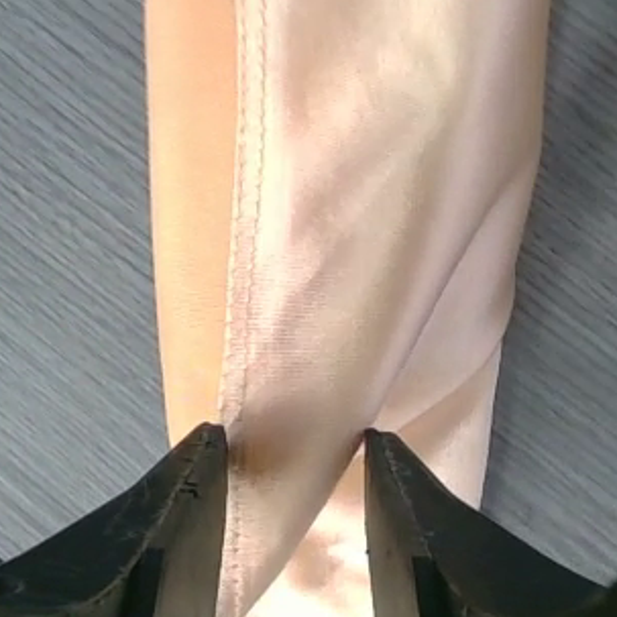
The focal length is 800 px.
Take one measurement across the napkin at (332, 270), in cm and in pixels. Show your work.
Actual span ≈ 7.5 cm
Endpoints: (155, 270), (514, 270)
Apparent span = 514 - 155 = 359 px
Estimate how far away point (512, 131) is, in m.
0.142
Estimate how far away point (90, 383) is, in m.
0.221
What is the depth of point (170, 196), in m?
0.165
